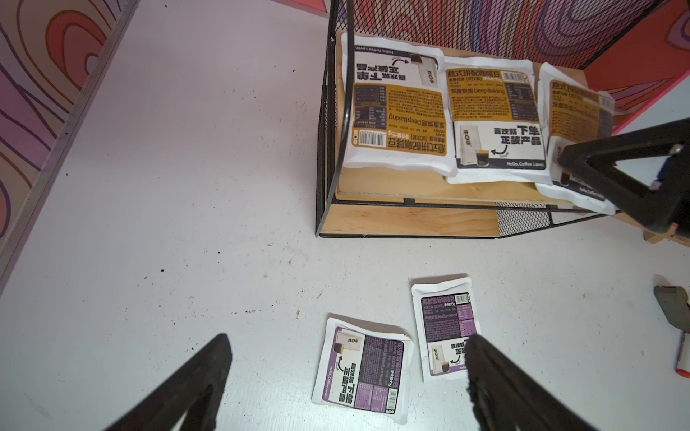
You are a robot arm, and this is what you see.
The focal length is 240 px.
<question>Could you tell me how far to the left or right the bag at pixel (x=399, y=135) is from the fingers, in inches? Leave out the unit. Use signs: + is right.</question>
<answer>1.7</answer>
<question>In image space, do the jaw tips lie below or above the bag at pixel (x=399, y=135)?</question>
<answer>below</answer>
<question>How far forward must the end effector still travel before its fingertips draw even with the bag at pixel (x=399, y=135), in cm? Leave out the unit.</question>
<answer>13.6</answer>
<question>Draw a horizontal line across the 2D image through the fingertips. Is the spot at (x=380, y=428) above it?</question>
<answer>no</answer>
